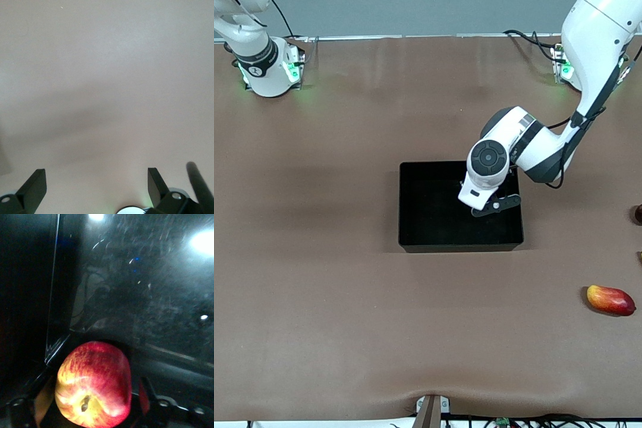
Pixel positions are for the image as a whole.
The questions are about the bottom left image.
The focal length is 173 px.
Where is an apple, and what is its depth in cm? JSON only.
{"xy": [92, 385], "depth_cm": 13.4}
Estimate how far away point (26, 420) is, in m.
0.085
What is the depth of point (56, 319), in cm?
18.7
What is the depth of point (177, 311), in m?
0.159
